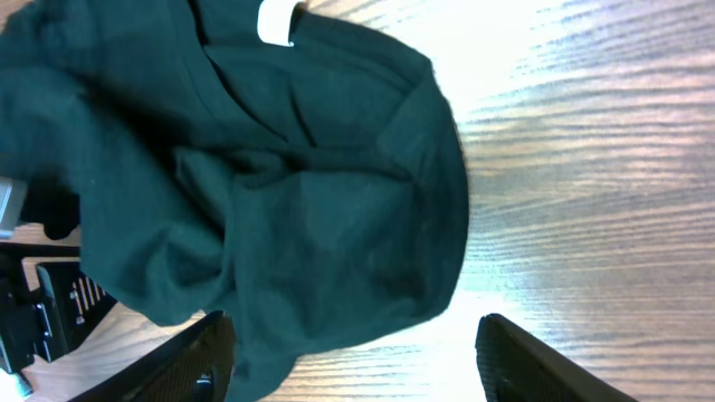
Tell me which way, left or right, the TCP should go for the black garment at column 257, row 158. Use a full sentence.

The black garment is positioned to the gripper's left.

Tell me which way, left or right, the TCP should go for the white tag. Use a full sentence.

The white tag is positioned to the gripper's left.

how far in front of the tool tip is the white tag, along the approach
Use a full sentence.

Projected onto the approach axis, the distance from the fingertips to the white tag comes to 17.7 cm.

